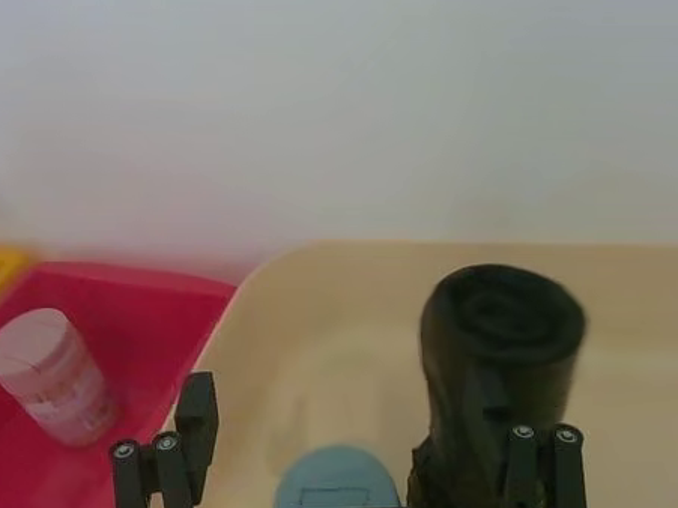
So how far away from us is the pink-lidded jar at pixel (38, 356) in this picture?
Roughly 32.1 cm.
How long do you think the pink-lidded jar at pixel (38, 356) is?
Roughly 8.8 cm.
